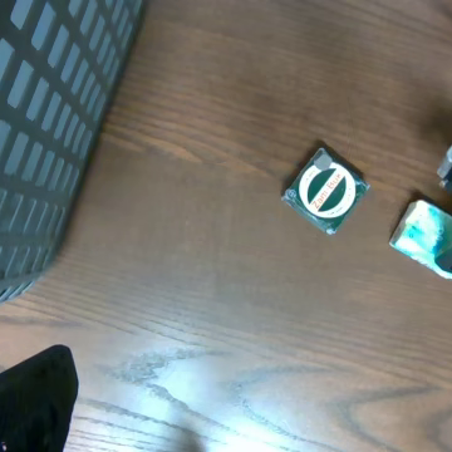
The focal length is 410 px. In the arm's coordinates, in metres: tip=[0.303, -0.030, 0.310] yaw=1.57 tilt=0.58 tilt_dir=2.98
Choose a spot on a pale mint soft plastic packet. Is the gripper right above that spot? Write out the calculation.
Pale mint soft plastic packet: pixel (430, 231)
Where the gripper would land: (234, 294)
Offset right in the image ≈ 0.192 m
Offset up in the image ≈ 0.063 m
Image right, in the arm's axes = (cos(yaw), sin(yaw)) = (cos(1.57), sin(1.57)) = (0.001, 1.000)
Image up, in the arm's axes = (-sin(yaw), cos(yaw)) = (-1.000, 0.001)
Move = offset right × image right + offset up × image up = 0.192 × (0.001, 1.000) + 0.063 × (-1.000, 0.001) = (-0.063, 0.192) m
Goal = tip + move = (0.303, -0.030) + (-0.063, 0.192) = (0.240, 0.162) m
Distance to move = √((-0.063)² + 0.192²) = 0.202 m
Lined up (within 0.02 m)? 0.202 ≥ 0.02, so no
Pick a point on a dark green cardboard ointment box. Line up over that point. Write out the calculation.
Dark green cardboard ointment box: pixel (323, 195)
Where the gripper would land: (234, 294)
Offset right in the image ≈ 0.086 m
Offset up in the image ≈ 0.098 m
Image right, in the arm's axes = (cos(yaw), sin(yaw)) = (cos(1.57), sin(1.57)) = (0.001, 1.000)
Image up, in the arm's axes = (-sin(yaw), cos(yaw)) = (-1.000, 0.001)
Move = offset right × image right + offset up × image up = 0.086 × (0.001, 1.000) + 0.098 × (-1.000, 0.001) = (-0.098, 0.086) m
Goal = tip + move = (0.303, -0.030) + (-0.098, 0.086) = (0.205, 0.056) m
Distance to move = √((-0.098)² + 0.086²) = 0.130 m
Lined up already (within 0.02 m)? 0.130 ≥ 0.02, so no
